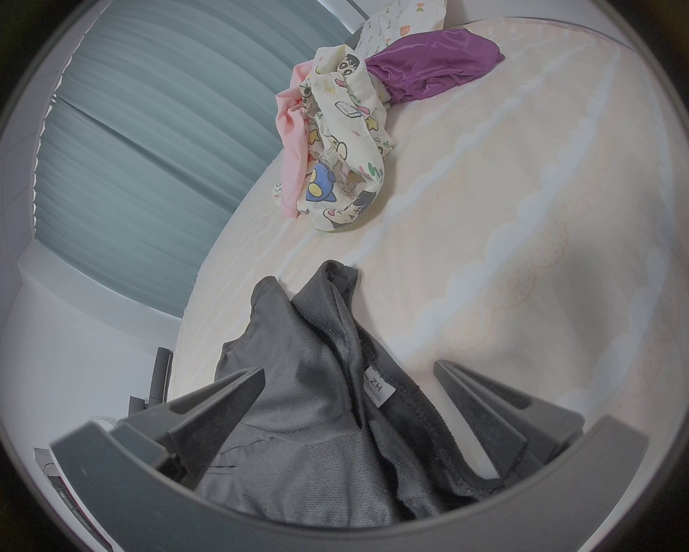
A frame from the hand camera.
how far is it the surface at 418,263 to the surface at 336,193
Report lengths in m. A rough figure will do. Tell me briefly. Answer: The distance of the surface at 418,263 from the surface at 336,193 is about 0.10 meters.
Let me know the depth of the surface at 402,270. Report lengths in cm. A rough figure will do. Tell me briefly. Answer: The camera sees the surface at 402,270 at a depth of 11 centimeters.
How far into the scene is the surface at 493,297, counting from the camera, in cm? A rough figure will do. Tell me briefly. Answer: The distance between the lens and the surface at 493,297 is 7 centimeters.
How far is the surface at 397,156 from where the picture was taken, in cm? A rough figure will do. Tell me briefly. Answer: The depth of the surface at 397,156 is 16 centimeters.
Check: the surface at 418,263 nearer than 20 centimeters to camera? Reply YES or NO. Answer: YES
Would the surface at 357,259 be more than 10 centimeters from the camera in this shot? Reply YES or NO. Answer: YES
